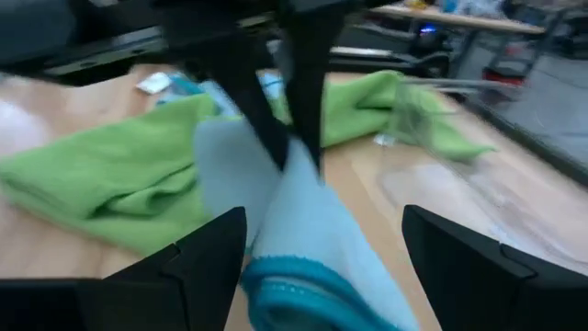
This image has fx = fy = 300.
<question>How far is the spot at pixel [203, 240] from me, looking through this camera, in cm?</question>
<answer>The spot at pixel [203, 240] sits about 7.5cm away.</answer>
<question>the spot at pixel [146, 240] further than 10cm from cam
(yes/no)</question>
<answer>yes</answer>
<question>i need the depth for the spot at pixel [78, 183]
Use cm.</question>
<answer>23.4cm, roughly.</answer>
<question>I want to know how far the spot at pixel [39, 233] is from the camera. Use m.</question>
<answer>0.220m from the camera.</answer>
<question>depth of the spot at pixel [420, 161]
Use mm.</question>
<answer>Somewhere near 377mm.</answer>
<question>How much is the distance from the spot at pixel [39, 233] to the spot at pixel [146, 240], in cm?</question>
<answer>It comes to 8.4cm.</answer>
